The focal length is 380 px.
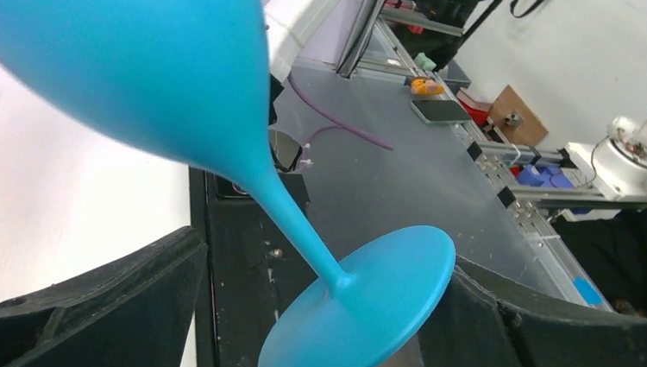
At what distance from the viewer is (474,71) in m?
2.818

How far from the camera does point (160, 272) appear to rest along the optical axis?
4.22 inches

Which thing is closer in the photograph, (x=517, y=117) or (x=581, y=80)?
(x=581, y=80)

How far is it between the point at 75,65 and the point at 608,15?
2.616 meters

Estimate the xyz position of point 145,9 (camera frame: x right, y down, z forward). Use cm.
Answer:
(-3.8, -3.7, 7.9)

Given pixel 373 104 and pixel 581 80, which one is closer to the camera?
pixel 373 104

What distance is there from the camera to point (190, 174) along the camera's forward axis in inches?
19.22

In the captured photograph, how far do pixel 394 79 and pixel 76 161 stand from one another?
0.677 metres

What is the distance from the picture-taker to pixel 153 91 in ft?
0.279

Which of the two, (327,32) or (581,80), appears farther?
(581,80)

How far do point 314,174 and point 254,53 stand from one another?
0.471 m

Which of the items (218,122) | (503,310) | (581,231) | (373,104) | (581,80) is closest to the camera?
(503,310)

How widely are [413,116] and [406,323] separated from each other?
745 mm

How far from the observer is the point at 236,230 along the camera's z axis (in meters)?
0.449

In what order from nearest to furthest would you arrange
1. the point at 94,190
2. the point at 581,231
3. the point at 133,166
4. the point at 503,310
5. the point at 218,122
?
the point at 503,310, the point at 218,122, the point at 94,190, the point at 133,166, the point at 581,231

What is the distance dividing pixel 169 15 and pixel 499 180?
0.736 meters

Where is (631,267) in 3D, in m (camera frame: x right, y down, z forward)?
(0.645, 0.175, 0.790)

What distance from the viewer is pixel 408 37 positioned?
1.370 m

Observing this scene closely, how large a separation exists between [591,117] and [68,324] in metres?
2.551

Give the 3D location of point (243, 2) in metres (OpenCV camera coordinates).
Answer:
(-0.020, -0.045, 0.092)

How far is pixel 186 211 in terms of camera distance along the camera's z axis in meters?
0.447

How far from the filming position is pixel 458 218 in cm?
61.4

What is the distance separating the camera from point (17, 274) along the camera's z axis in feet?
1.106
